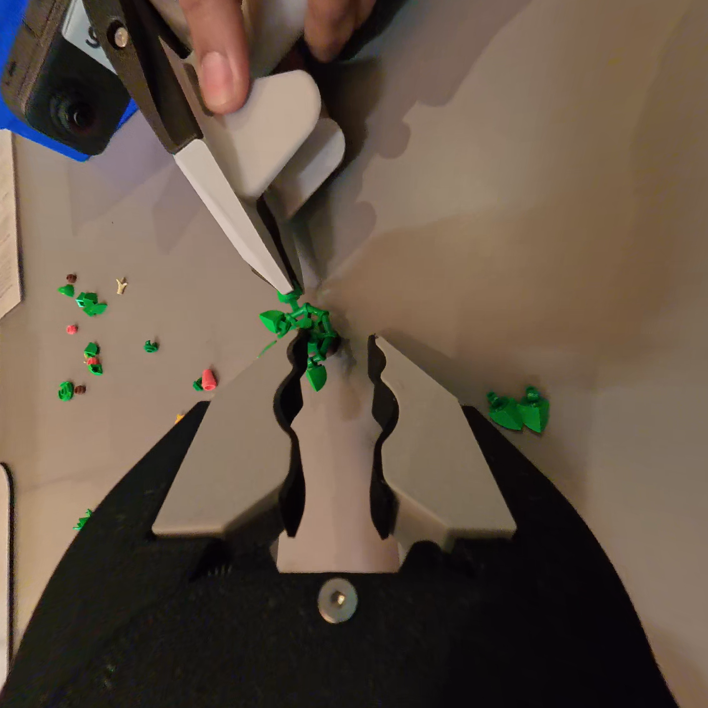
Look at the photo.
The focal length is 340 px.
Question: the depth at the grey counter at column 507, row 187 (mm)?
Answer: 142 mm

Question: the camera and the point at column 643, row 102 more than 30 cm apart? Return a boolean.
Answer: false

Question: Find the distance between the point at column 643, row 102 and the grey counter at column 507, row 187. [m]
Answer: 0.047 m

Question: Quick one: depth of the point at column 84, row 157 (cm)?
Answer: 28.7 cm

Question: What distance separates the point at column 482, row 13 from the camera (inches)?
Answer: 6.1 in

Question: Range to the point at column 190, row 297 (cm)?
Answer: 21.8 cm

